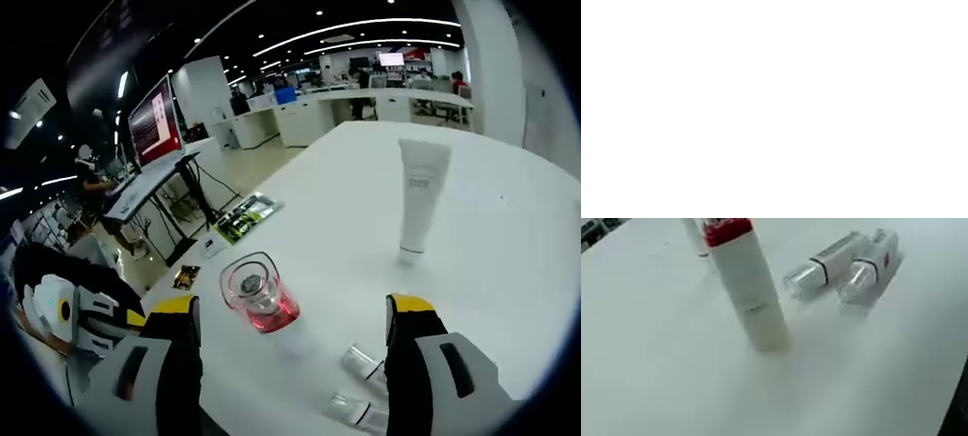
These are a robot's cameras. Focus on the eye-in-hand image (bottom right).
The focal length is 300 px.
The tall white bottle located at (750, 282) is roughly 3.7 centimetres across.
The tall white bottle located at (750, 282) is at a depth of 23.4 centimetres.
